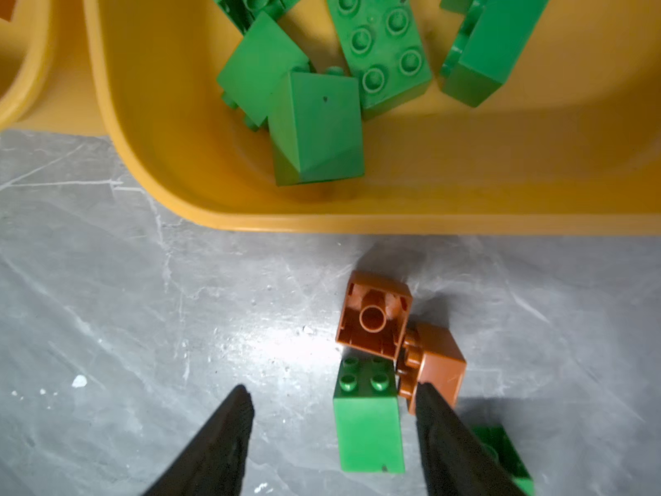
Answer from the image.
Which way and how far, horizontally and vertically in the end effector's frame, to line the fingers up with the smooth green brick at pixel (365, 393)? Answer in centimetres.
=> right: 2.0 / down: 3.8
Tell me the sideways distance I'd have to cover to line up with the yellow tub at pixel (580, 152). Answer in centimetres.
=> right: 11.8
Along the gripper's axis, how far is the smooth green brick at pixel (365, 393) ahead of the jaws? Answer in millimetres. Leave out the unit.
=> 28
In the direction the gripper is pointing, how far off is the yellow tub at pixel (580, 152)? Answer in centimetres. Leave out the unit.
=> 6.8
